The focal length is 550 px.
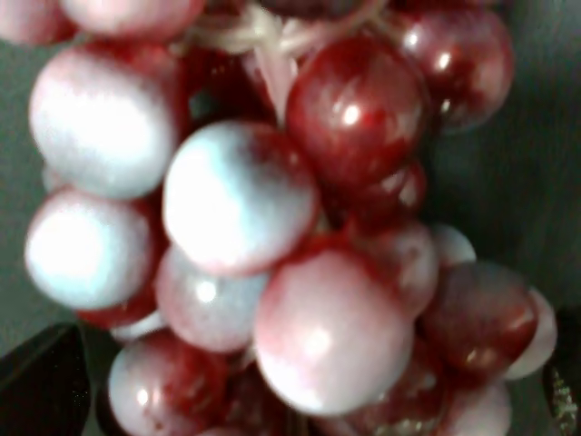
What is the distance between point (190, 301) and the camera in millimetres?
73

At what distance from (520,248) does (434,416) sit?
2.36 inches

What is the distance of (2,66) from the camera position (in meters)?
0.107

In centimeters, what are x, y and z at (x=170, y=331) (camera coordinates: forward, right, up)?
(8.9, -2.0, -1.8)

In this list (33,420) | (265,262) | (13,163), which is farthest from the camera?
(13,163)

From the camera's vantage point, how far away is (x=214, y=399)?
0.087 metres

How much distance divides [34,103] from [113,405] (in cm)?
5.0

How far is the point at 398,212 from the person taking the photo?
0.253 ft

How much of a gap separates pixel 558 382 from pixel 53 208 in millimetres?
86

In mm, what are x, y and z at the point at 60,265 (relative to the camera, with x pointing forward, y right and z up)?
(72, -31, -6)

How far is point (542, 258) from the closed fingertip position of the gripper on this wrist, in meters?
0.060

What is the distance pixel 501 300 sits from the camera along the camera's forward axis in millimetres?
87

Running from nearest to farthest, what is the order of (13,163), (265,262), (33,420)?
(265,262) < (33,420) < (13,163)

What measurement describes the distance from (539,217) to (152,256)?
0.091m

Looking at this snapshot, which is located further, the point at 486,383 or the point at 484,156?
the point at 484,156

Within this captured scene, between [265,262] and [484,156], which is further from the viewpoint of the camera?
[484,156]

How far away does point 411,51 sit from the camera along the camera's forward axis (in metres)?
0.070

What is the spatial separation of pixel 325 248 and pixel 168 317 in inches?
1.08

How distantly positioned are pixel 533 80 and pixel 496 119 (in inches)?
0.41

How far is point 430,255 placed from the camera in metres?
0.075

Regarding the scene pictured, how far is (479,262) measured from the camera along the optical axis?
0.092 meters

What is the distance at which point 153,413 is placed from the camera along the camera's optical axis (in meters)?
0.084

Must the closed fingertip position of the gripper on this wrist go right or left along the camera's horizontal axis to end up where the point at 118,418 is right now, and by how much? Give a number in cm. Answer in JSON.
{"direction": "left", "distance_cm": 3.2}

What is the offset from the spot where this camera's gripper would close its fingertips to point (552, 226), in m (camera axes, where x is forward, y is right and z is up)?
(0.005, 0.056, 0.029)

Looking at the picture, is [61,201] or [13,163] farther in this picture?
[13,163]

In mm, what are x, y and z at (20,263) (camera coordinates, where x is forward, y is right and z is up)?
(123, -61, -9)
